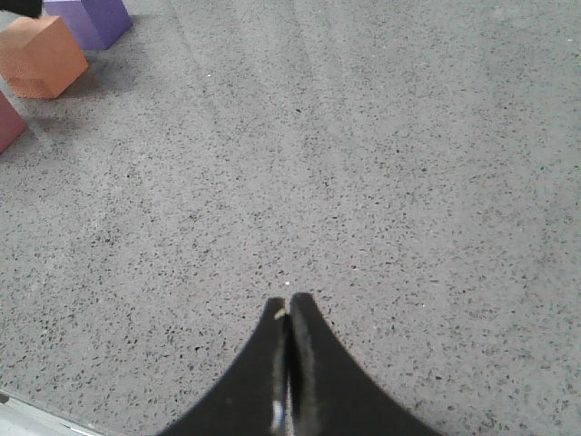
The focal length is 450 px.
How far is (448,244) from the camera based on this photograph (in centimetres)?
27.2

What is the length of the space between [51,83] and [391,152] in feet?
1.185

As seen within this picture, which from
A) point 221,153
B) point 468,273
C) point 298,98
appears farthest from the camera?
point 298,98

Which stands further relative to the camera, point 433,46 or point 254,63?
point 254,63

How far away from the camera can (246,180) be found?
34.3cm

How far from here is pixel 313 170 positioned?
336 mm

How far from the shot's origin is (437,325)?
0.790 ft

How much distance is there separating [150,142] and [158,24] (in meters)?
0.233

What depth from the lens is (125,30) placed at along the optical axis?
0.556 meters

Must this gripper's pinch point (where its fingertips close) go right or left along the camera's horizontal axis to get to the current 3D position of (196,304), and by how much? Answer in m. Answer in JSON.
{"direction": "left", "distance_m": 0.059}

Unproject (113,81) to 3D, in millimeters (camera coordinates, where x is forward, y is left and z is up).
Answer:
(481, 185, 135)

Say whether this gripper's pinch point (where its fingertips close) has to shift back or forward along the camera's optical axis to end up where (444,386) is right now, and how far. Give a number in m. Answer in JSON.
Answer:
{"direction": "forward", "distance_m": 0.104}

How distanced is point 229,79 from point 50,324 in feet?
0.887

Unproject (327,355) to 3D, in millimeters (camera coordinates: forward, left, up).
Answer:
(83, -7, -28)

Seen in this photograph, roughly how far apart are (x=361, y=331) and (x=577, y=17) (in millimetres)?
357

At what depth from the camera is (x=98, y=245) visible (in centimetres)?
32.7

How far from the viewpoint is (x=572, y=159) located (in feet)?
0.973

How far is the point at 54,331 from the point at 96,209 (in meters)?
0.102

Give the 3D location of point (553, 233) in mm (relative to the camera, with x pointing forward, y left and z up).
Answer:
(264, -155, -15)

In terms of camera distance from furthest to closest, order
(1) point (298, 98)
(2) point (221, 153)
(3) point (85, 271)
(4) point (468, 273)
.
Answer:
(1) point (298, 98)
(2) point (221, 153)
(3) point (85, 271)
(4) point (468, 273)

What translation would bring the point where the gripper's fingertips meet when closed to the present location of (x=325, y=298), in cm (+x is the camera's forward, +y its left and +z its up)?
(14.7, -1.9, -2.2)

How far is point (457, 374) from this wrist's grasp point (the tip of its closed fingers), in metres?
0.143

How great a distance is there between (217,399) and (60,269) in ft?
0.951

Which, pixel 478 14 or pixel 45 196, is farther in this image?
pixel 478 14

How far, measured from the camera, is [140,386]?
250mm

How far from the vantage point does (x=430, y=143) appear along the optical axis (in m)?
0.331

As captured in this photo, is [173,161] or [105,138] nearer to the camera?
[173,161]
